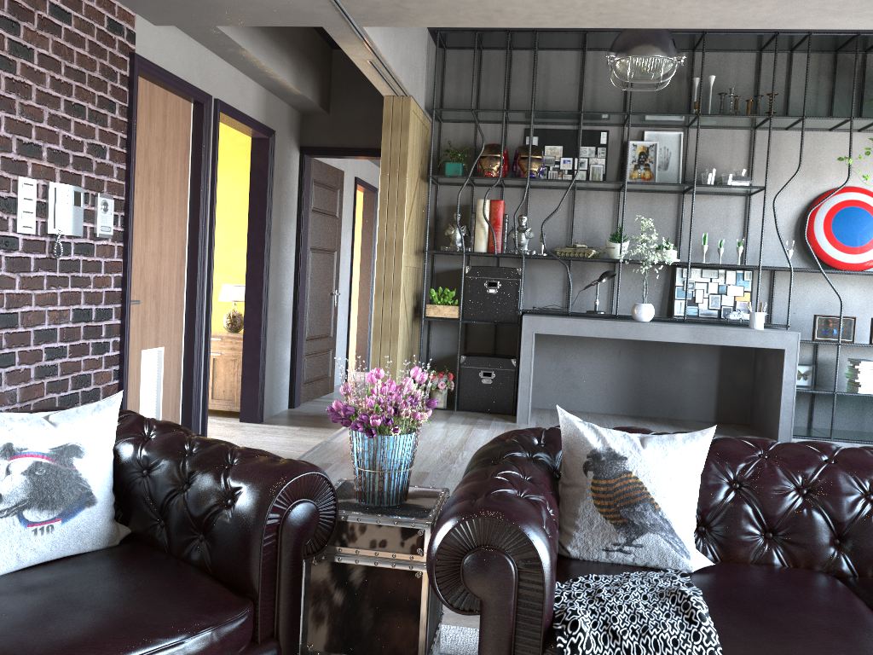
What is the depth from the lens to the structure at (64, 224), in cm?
383.1
